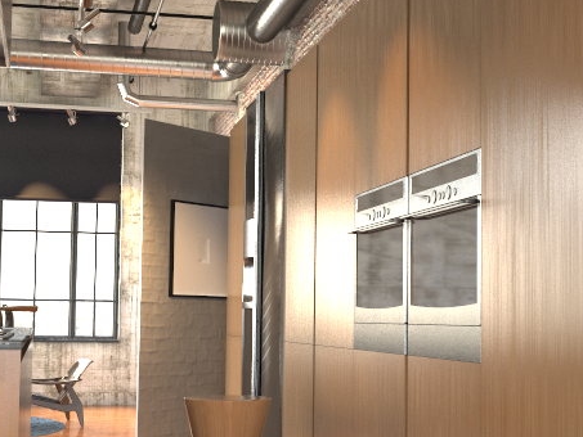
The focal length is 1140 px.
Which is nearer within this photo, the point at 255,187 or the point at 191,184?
the point at 255,187

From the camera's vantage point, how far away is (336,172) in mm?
6318

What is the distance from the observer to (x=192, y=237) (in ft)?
35.2

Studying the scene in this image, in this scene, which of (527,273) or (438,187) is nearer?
(527,273)

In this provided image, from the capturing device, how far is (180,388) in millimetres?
10545

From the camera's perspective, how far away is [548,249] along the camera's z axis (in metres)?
3.60

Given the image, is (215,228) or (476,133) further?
(215,228)

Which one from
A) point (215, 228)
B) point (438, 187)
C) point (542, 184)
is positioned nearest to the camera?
point (542, 184)

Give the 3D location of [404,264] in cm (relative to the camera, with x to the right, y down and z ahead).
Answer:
(50, 20, 506)

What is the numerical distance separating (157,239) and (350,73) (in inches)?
183

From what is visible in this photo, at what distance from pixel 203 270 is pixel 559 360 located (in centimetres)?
752

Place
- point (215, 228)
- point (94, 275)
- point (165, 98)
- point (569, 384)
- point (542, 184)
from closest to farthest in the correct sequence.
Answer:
point (569, 384)
point (542, 184)
point (215, 228)
point (165, 98)
point (94, 275)

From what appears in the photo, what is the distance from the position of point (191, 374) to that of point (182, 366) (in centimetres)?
15

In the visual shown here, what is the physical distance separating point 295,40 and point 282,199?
4520 millimetres

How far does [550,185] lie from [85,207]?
14.5m

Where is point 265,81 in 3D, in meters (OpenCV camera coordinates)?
(-0.30, -1.61, 13.44)

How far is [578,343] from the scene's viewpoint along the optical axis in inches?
133

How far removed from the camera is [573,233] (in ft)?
11.3

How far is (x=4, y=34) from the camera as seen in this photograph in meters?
4.77

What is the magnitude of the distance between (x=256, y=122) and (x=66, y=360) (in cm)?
955

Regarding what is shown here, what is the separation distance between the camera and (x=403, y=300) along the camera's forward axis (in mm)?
5060

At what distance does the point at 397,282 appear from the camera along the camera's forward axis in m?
5.18

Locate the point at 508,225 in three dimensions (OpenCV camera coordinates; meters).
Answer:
(0.75, 0.02, 3.92)
